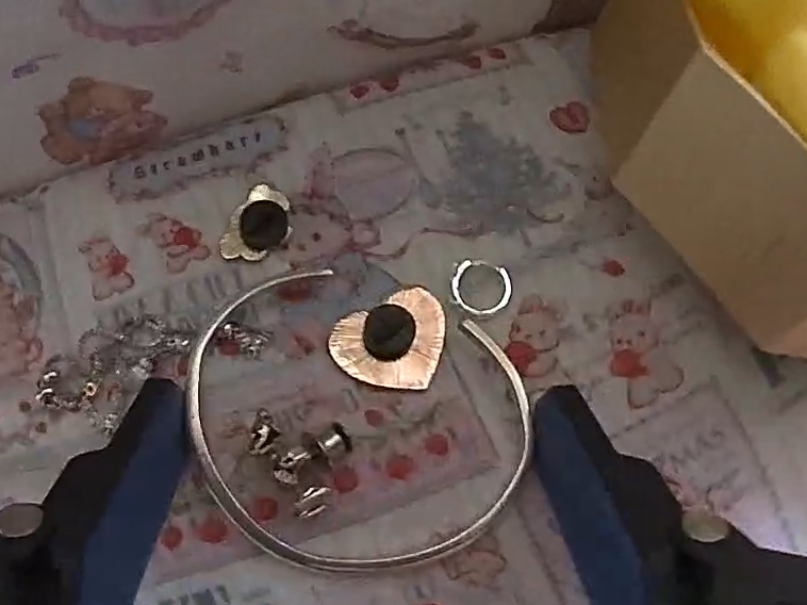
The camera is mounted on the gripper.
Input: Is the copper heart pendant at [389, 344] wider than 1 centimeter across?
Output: yes
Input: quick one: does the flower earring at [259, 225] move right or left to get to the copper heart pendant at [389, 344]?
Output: right
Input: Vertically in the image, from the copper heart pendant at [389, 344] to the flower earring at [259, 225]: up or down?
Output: up
